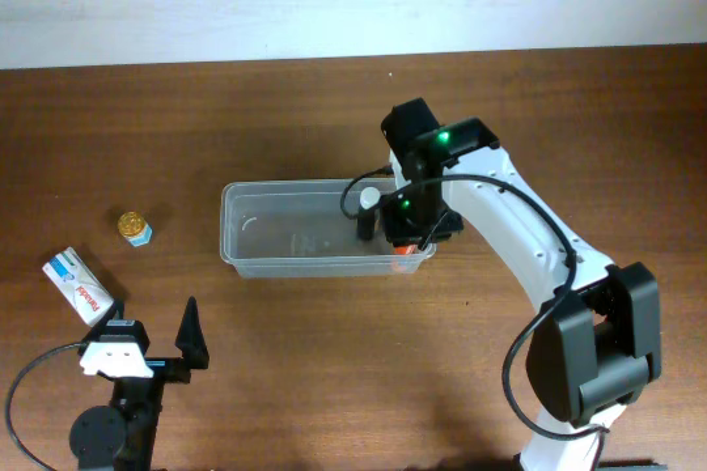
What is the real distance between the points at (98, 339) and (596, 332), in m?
0.55
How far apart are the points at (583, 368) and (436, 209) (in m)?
0.27
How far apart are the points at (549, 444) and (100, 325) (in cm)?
53.0
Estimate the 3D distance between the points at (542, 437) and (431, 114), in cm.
36.9
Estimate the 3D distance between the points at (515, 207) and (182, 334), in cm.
40.4
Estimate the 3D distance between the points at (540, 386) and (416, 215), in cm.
26.7
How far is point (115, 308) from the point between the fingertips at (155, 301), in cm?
5.0
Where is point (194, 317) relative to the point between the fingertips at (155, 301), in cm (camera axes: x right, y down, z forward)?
5.3, 1.8, -1.4
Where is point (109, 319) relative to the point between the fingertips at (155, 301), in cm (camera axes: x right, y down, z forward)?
-5.2, 2.1, -1.9
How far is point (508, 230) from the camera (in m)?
0.53
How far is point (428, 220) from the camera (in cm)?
72.9
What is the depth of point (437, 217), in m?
0.72
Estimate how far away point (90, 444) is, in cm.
59.0
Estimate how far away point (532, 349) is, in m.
0.52
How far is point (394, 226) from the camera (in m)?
0.77
